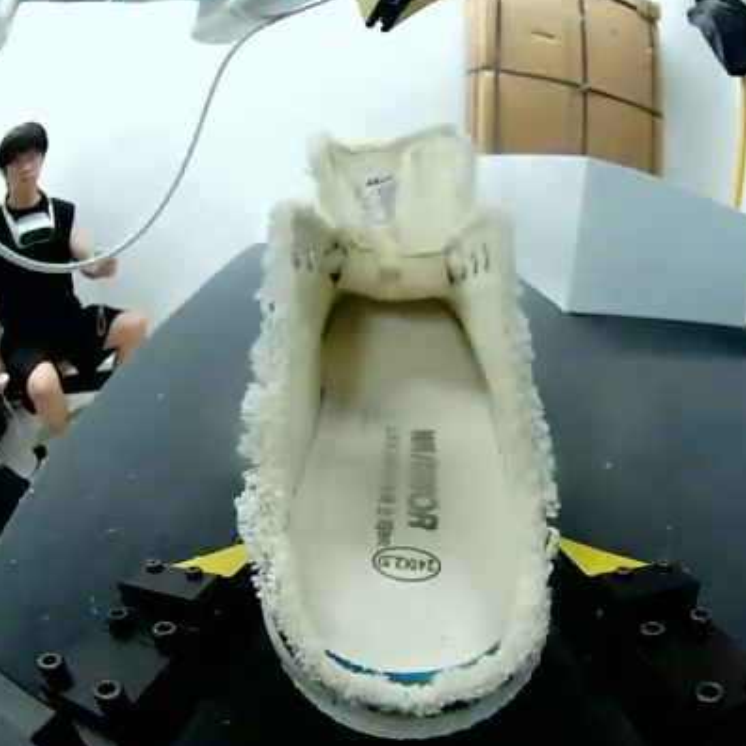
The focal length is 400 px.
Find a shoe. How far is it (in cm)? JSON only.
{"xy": [400, 498], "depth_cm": 11.7}
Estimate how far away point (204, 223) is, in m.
1.314
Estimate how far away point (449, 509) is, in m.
0.113
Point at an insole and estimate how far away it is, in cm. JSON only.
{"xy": [407, 567], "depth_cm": 9.5}
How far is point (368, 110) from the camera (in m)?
1.155
